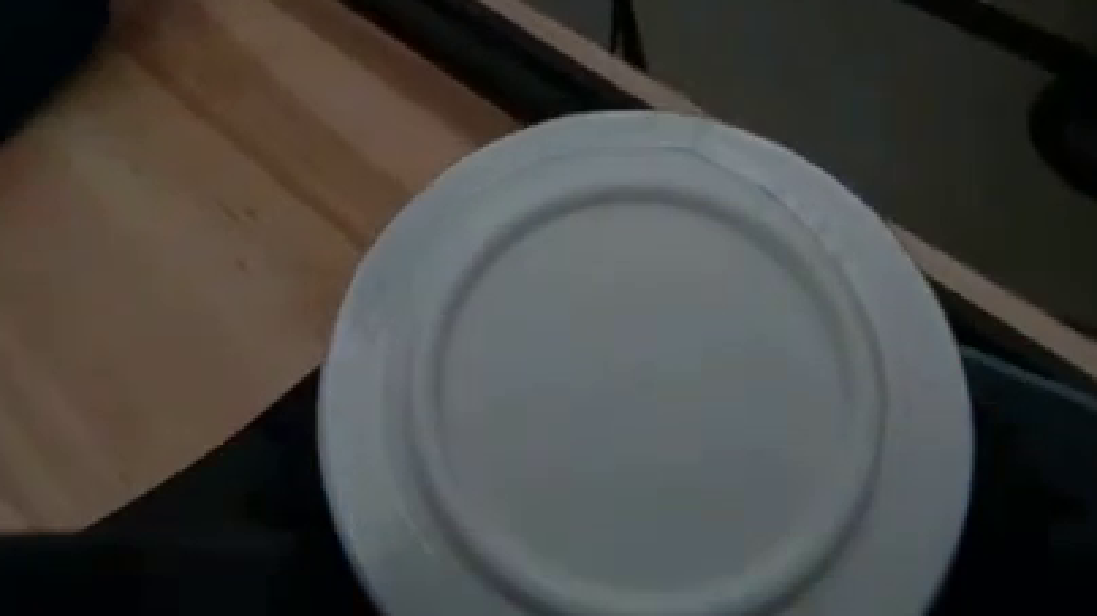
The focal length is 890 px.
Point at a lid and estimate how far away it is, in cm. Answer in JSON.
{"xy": [650, 435], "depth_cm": 6.3}
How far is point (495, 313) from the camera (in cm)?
6.7
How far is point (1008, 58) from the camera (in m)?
1.345
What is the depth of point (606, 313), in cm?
6.6
